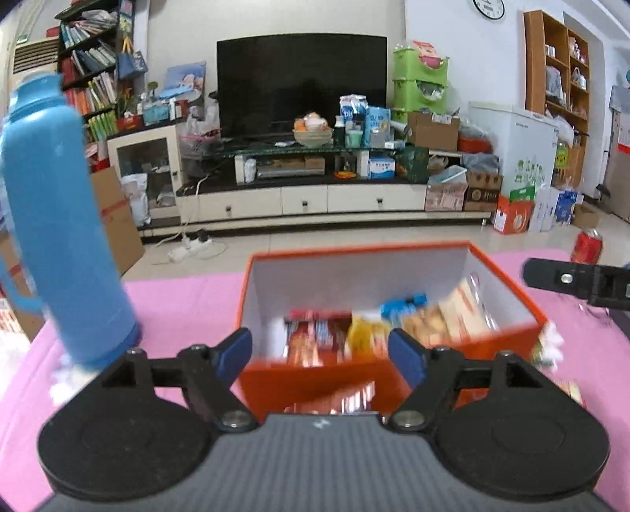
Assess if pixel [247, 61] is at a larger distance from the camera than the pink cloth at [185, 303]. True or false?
True
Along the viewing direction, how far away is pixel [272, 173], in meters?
1.49 m
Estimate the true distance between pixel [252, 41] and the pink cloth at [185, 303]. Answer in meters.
1.63 m
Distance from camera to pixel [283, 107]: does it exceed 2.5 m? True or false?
False
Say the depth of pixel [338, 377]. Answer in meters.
0.20 m
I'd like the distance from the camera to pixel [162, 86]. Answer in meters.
1.57 m
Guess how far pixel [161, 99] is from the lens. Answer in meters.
1.44 m
